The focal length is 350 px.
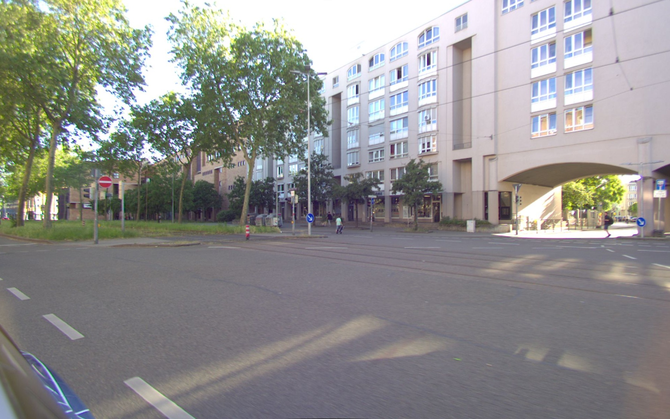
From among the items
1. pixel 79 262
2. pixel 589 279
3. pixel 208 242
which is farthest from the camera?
pixel 208 242

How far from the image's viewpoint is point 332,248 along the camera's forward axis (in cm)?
1452

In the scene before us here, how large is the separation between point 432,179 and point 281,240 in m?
20.9

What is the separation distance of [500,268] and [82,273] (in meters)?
10.5

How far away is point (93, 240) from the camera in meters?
19.6

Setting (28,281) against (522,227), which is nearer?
(28,281)

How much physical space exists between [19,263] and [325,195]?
1248 inches

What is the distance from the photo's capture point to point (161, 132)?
37.4 m

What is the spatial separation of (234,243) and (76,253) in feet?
21.0

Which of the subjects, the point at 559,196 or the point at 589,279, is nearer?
the point at 589,279

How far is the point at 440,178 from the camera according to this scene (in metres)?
34.0

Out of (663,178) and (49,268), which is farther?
(663,178)

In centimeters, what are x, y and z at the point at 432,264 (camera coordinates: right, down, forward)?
(296, 155, 997)

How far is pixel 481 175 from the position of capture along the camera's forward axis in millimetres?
30615

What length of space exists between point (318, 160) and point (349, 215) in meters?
10.1

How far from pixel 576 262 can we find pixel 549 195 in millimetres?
31032

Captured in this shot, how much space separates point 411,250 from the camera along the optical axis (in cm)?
1363

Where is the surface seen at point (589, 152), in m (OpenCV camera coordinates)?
(18.61, -3.92, 24.90)

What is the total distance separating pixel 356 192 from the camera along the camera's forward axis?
34.4 metres

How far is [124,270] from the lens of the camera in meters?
8.88

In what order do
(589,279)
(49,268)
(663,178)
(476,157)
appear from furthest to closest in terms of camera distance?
(476,157) > (663,178) > (49,268) > (589,279)

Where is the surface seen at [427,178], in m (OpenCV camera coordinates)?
(8.42, -2.49, 30.09)

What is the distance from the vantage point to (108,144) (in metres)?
45.5
